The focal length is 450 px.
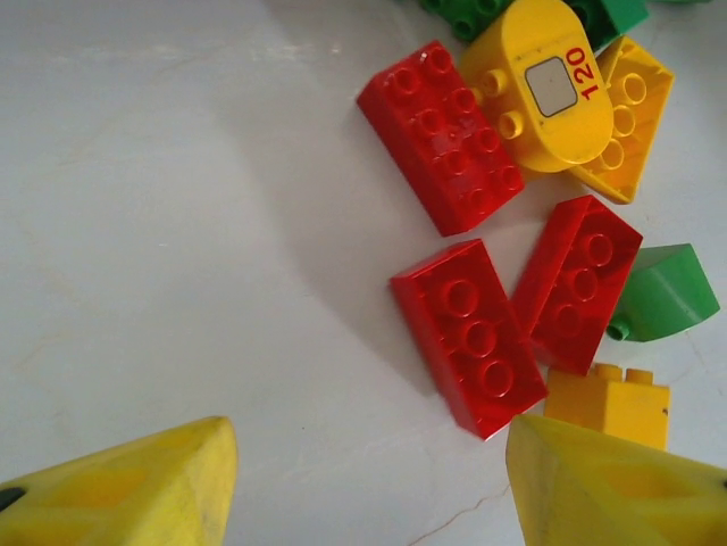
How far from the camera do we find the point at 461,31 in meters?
0.179

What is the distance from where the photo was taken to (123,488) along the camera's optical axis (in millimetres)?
73

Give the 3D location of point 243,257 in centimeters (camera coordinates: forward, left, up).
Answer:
(15.3, 4.1, 0.5)

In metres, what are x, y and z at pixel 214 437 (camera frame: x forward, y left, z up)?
(0.083, 0.028, -0.031)

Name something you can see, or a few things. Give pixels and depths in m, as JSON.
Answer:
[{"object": "red legos", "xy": [468, 336], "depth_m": 0.158}, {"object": "tabletop", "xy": [172, 228], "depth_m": 0.146}]

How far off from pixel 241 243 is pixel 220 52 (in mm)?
67

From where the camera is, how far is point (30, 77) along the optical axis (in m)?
0.135

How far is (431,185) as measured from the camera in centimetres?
16.1

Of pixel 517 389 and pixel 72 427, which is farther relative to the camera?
pixel 517 389

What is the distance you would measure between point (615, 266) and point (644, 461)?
0.416 feet

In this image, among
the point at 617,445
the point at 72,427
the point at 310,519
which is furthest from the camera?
the point at 310,519

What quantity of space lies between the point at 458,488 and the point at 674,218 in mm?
167

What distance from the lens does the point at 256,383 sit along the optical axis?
152 millimetres

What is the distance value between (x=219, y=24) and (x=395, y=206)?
0.291 feet

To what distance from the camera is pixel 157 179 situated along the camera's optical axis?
0.145 meters

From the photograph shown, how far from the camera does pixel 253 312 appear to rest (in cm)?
15.3

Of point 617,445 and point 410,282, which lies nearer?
point 617,445

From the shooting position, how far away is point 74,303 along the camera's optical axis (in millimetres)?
136
